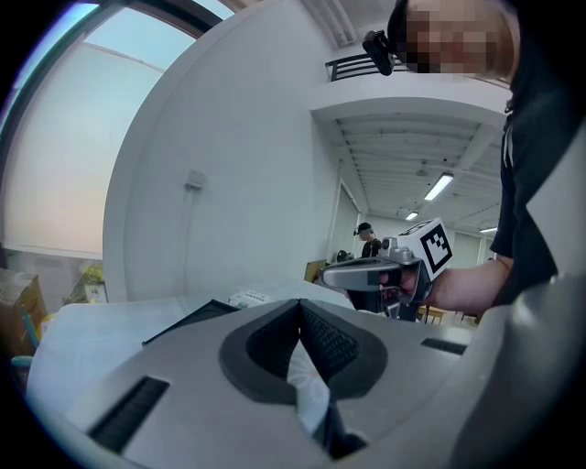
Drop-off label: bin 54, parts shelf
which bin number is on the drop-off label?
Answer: The drop-off label says bin 54.
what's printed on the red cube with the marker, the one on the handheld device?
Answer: The cube is white, with a black-and-white square marker.
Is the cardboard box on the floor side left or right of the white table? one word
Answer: Left
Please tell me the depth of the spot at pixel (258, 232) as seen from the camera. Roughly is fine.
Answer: approx. 95 centimeters
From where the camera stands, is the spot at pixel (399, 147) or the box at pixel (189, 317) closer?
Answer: the box at pixel (189, 317)
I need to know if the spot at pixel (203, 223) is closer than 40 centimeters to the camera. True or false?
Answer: false
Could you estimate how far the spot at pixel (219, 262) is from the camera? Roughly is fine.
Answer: approx. 73 centimeters
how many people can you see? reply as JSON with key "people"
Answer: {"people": 2}
